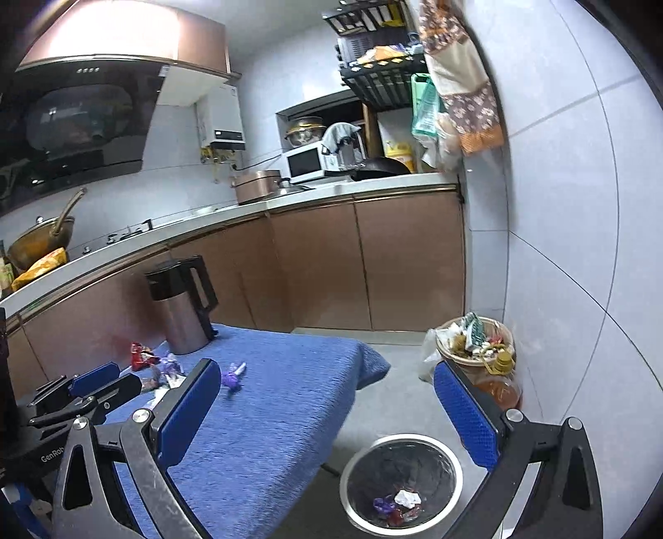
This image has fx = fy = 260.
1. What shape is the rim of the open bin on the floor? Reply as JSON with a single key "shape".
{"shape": "round"}
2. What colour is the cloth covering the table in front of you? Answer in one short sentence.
The cloth on the table is blue.
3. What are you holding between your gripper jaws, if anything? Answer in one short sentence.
I am not holding anything between my gripper jaws.
4. I'd like the distance from the camera to the round steel bin at pixel x=402, y=481. Measure in mm.
approximately 508 mm
5. From the viewpoint of this shot, is the full brown waste basket at pixel x=476, y=344 under 550 mm away? True or false?
false
